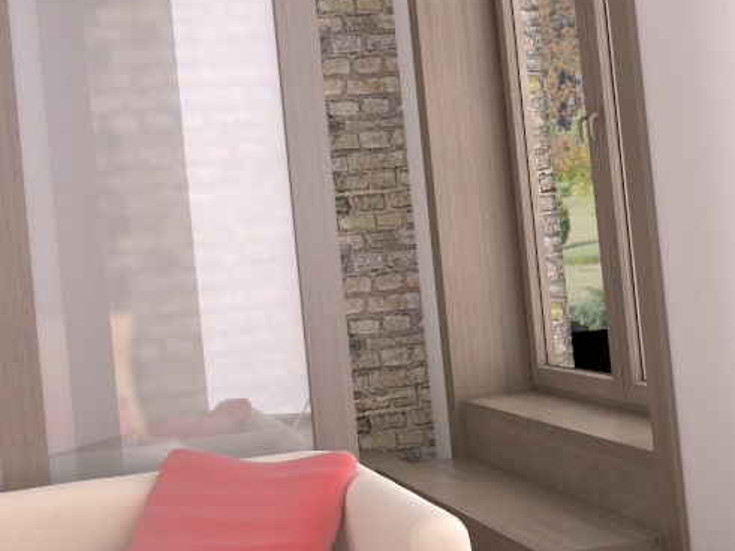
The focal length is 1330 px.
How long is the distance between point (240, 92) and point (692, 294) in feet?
4.71

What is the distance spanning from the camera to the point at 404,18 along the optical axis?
5.94m

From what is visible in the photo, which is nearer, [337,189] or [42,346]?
[42,346]

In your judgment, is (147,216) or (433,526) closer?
(433,526)

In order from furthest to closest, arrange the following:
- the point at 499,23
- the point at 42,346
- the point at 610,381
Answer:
1. the point at 499,23
2. the point at 610,381
3. the point at 42,346

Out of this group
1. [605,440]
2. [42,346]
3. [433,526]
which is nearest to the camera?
[433,526]

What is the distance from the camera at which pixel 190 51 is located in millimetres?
3022

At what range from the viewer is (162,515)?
262 centimetres

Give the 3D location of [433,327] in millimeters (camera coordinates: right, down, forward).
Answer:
(296, 231, 5996)

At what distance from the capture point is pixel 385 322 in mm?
6086

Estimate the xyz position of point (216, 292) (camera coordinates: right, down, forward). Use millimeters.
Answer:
(-346, 39, 3037)

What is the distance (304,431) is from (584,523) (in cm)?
148

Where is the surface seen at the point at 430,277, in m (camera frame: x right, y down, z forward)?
(0.28, 0.01, 5.96)

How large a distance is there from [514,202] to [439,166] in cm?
37

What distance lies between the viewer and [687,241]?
3684 millimetres

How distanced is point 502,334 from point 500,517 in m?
1.43

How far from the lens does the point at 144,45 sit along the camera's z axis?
2.99 m

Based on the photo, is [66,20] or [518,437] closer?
[66,20]

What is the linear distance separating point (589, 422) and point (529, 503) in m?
0.36

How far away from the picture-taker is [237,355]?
3050 millimetres

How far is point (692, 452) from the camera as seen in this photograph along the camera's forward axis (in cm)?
379

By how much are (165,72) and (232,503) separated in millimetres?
1027

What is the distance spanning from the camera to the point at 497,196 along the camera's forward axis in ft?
18.9
